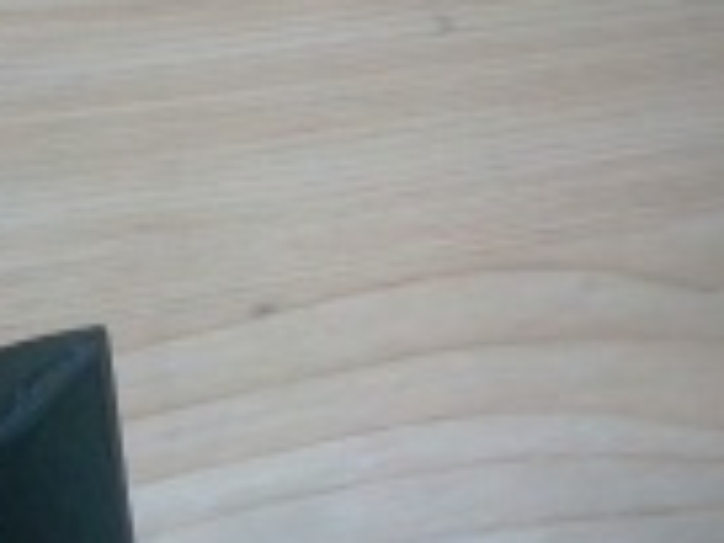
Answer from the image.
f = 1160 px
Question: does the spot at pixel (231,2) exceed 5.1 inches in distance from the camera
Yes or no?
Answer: Yes.

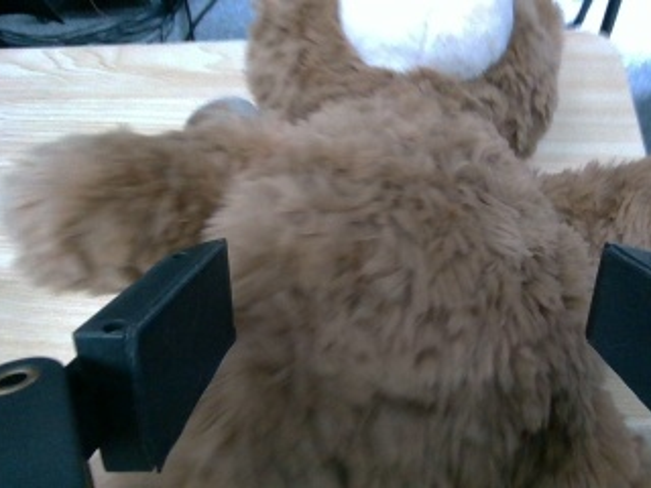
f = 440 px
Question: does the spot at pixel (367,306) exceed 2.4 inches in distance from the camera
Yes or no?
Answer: Yes.

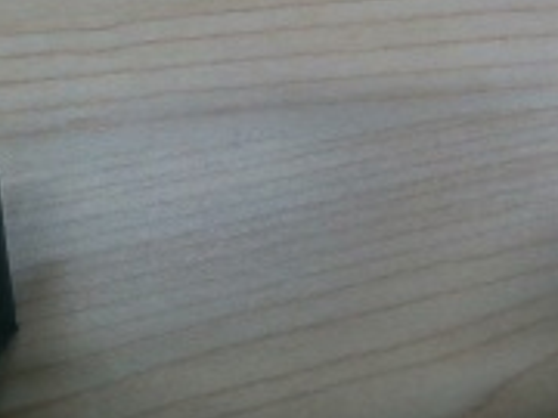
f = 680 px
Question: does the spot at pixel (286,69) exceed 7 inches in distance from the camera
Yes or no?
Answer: No.

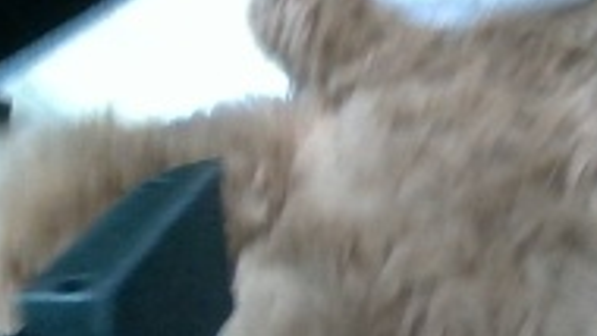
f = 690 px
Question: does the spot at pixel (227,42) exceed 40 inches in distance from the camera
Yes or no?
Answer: No.

